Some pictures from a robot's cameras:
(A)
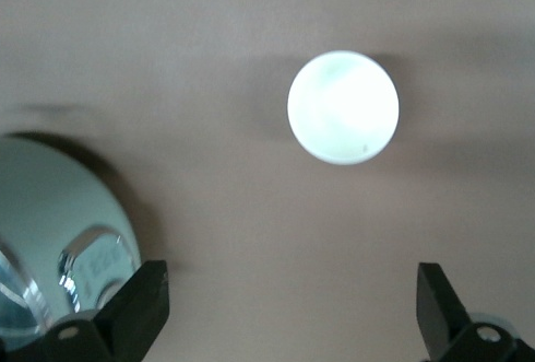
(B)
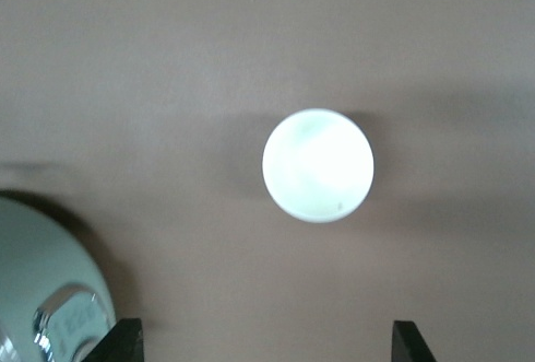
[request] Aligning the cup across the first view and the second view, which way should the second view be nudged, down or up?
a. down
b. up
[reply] b. up
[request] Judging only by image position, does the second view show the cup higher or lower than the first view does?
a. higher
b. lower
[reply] b. lower
